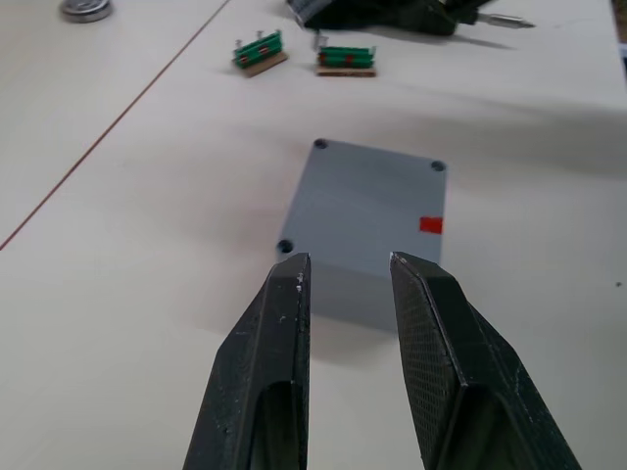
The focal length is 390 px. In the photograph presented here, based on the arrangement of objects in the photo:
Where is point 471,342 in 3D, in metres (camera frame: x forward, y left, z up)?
(0.064, -0.026, -0.018)

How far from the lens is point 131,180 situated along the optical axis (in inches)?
10.55

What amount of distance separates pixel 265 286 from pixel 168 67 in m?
0.336

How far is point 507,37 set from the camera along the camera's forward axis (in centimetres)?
37.3

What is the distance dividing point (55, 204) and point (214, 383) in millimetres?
256

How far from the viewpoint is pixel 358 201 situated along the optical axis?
0.187 metres

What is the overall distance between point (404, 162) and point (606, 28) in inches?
14.19

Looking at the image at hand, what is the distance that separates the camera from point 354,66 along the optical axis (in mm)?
330

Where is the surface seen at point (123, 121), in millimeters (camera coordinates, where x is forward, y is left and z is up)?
(304, 152, 89)

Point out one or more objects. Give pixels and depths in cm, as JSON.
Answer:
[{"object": "lid", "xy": [368, 196], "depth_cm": 18.8}]

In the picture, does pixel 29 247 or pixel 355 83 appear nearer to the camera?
pixel 29 247

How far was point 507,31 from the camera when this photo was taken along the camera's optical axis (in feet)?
1.244

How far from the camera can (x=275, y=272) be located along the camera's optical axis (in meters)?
0.080

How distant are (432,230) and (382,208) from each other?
0.025 metres

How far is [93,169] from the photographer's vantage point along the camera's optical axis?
0.274 meters

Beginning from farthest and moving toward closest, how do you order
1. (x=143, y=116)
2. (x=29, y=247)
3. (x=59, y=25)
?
(x=59, y=25) > (x=143, y=116) > (x=29, y=247)

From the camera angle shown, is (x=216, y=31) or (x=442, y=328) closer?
(x=442, y=328)

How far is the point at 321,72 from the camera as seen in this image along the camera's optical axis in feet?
1.092
